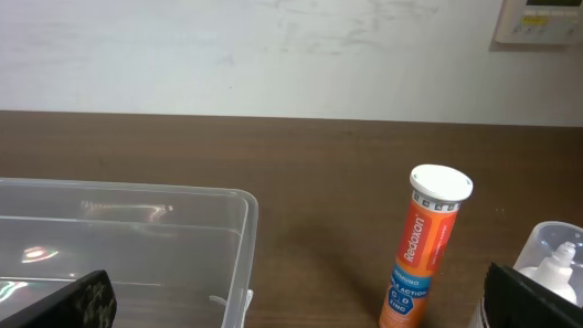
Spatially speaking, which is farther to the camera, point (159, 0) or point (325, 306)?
point (159, 0)

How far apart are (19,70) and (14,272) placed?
0.434 meters

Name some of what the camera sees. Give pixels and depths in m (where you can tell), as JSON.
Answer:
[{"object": "clear spray bottle", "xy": [553, 271]}, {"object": "wall thermostat", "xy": [563, 0], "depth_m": 0.531}, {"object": "orange Redoxon tube", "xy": [422, 252], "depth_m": 0.221}]

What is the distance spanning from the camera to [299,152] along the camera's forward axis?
51.8 cm

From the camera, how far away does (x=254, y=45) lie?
56.2 centimetres

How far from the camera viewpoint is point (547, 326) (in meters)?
0.068

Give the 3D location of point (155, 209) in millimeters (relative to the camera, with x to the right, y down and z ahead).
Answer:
(-99, 33, 259)

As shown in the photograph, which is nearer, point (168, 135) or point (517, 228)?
point (517, 228)

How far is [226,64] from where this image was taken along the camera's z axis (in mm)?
577

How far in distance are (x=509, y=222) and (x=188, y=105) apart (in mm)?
499

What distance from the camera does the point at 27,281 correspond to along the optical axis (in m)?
0.299

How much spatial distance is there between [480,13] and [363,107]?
0.223 metres

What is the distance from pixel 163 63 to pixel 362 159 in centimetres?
35.1

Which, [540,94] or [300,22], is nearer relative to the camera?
[300,22]

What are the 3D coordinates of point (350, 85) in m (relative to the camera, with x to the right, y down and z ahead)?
(0.098, -0.131, 0.598)

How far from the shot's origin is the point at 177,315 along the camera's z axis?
0.921 feet

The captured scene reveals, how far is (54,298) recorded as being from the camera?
0.235 ft

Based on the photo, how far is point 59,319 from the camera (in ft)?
0.227
